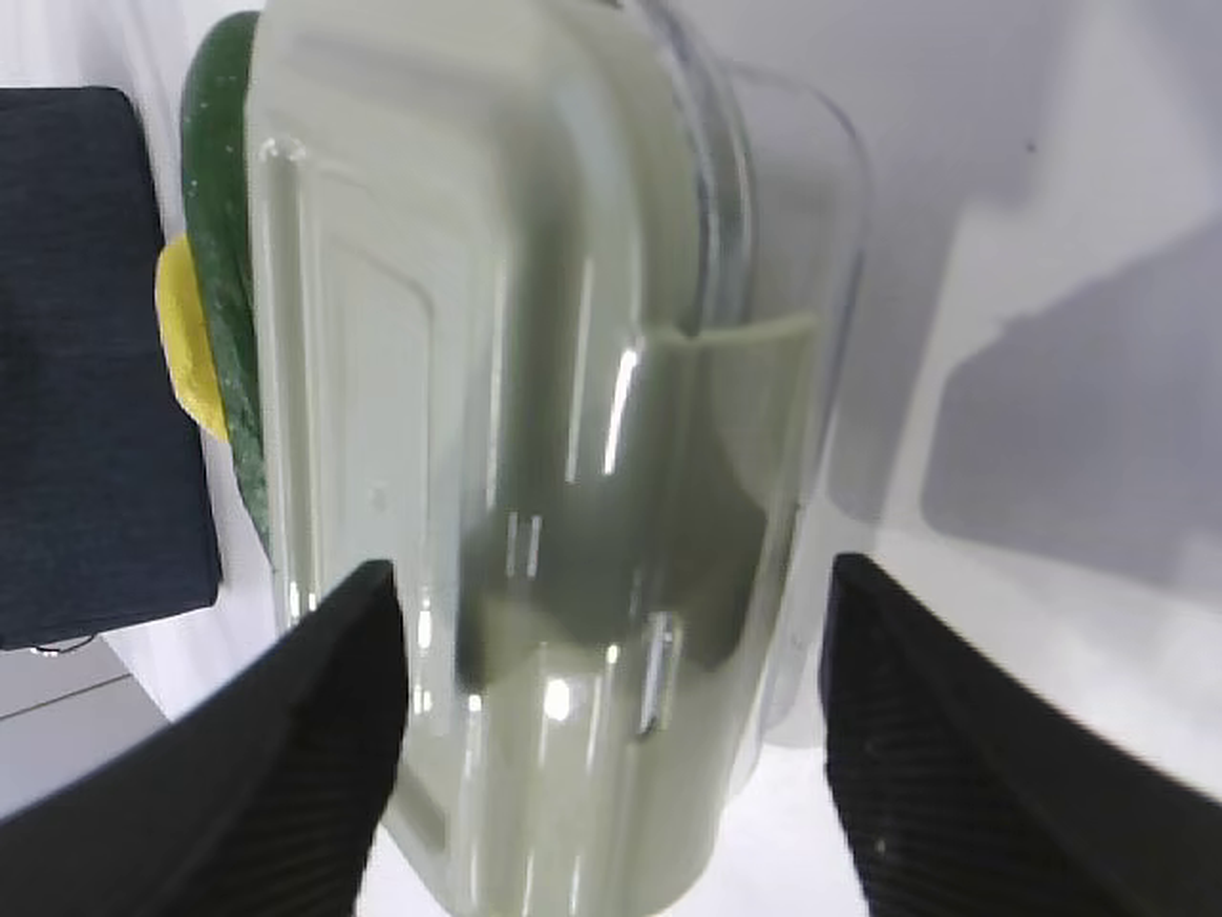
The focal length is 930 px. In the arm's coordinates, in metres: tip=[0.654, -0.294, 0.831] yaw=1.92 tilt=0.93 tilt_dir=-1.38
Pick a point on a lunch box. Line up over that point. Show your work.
Lunch box: at (499, 383)
Going straight down, the gripper lands at: (606, 621)
Offset right in the picture ≈ 0.001 m
Offset up in the picture ≈ 0.035 m
Picture right, in the arm's axes = (cos(yaw), sin(yaw)) = (cos(1.92), sin(1.92)) = (-0.342, 0.940)
Picture up, in the arm's axes = (-sin(yaw), cos(yaw)) = (-0.940, -0.342)
Move = offset right * picture right + offset up * picture up = 0.001 * (-0.342, 0.940) + 0.035 * (-0.940, -0.342) = (-0.033, -0.011) m
New position = tip + move = (0.654, -0.294) + (-0.033, -0.011) = (0.621, -0.305) m
Distance to move = sqrt((-0.033)^2 + (-0.011)^2) = 0.035 m
Lined up before moving (within 0.02 m)? 0.035 >= 0.02, so no
